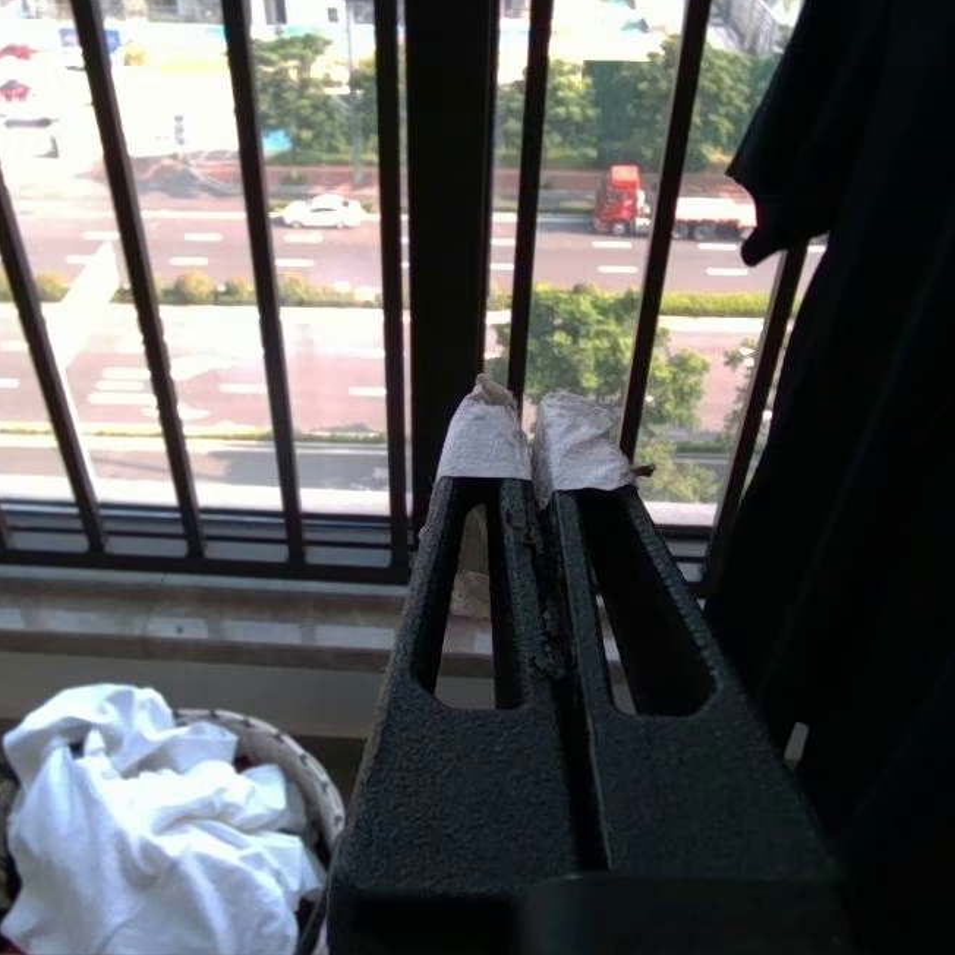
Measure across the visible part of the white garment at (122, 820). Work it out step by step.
Actual size ~ 28.0 cm
Edges: (10, 819), (306, 823)
Size in pixels = sqrt((306 - 10)**2 + (823 - 819)**2) = 296 px
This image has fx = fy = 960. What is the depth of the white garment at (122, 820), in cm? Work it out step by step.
Depth = focal length * actual size / size in pixels = 960 * 28.0 / 296 = 90.8 cm
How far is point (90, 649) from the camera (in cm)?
121.2
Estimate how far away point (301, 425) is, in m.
1.146
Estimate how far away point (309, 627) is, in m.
1.211
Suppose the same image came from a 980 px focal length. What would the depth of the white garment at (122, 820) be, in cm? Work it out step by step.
Depth = focal length * actual size / size in pixels = 980 * 28.0 / 296 = 92.7 cm
